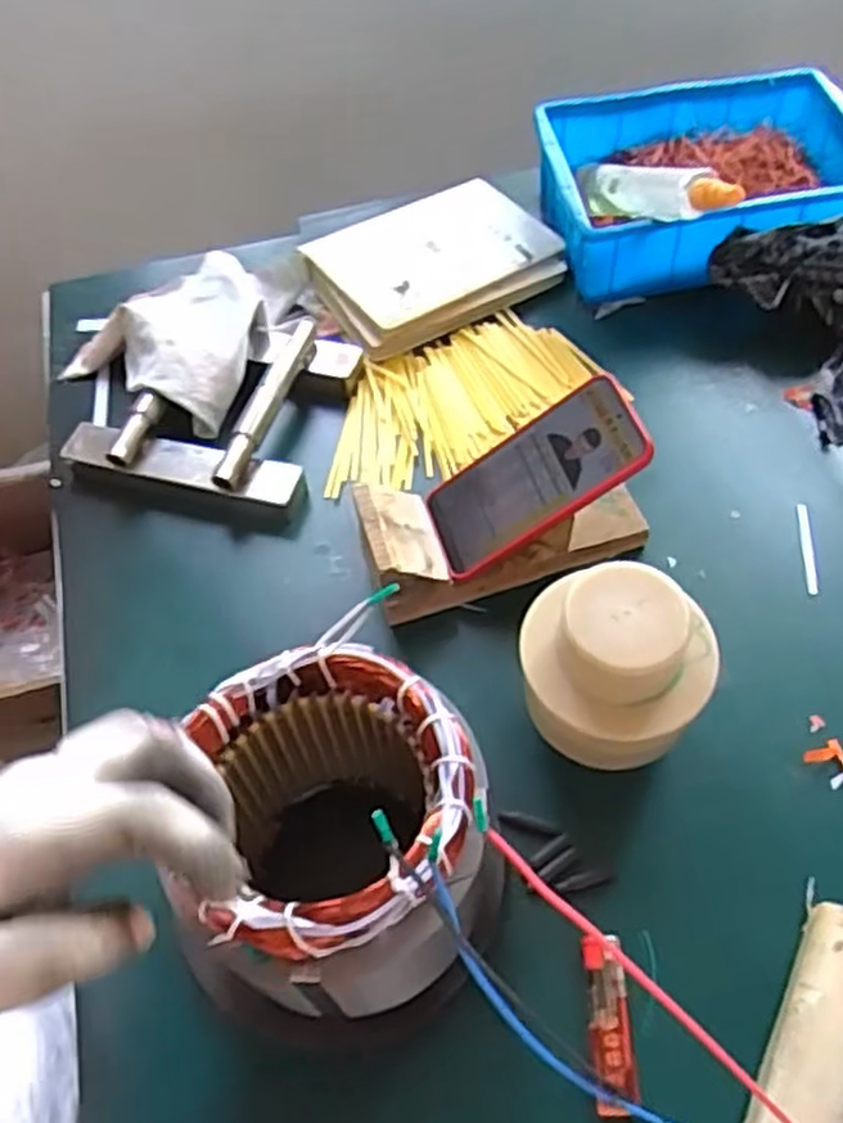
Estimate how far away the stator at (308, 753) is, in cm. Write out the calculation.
Opposite edges: (343, 643), (343, 1021)
Real size across the view ≈ 19.1 cm
Size in the image = 1021 - 643 = 378 px
Focal length ≈ 890 px
Depth = focal length · real size / size in the image = 890 · 19.1 / 378 = 45.0 cm
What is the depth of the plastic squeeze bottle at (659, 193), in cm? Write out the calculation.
Opposite edges: (579, 190), (744, 198)
Real size across the view ≈ 14.1 cm
Size in the image = √((744 - 579)² + (198 - 190)²) = 165 px
Depth = focal length · real size / size in the image = 890 · 14.1 / 165 = 76.1 cm
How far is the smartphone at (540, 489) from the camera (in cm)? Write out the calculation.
Opposite edges: (441, 547), (638, 413)
Real size across the view ≈ 16.6 cm
Size in the image = √((638 - 441)² + (547 - 413)²) = 238 px
Depth = focal length · real size / size in the image = 890 · 16.6 / 238 = 62.1 cm
